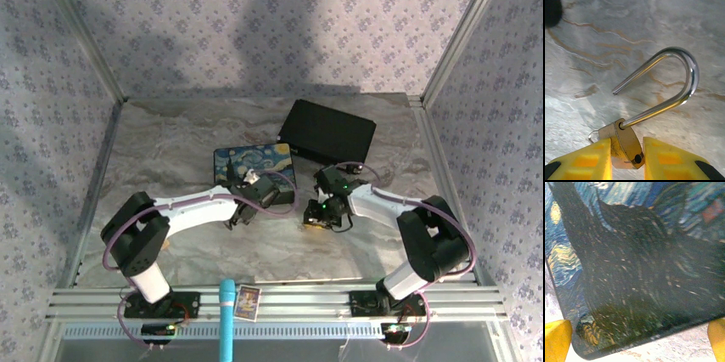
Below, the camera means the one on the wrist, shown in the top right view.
Query: What is the distance between the camera and the padlock at [623, 144]?
Result: 8.4 centimeters
Query: Which is closer to the camera if you compare the surface at [571, 159] and the surface at [646, 92]?
Result: The surface at [571, 159]
Query: is the camera less than 20 centimeters away from the surface at [635, 138]
Answer yes or no.
Result: Yes
Query: Depth of the surface at [581, 78] from the viewer?
Result: 10.1 centimeters
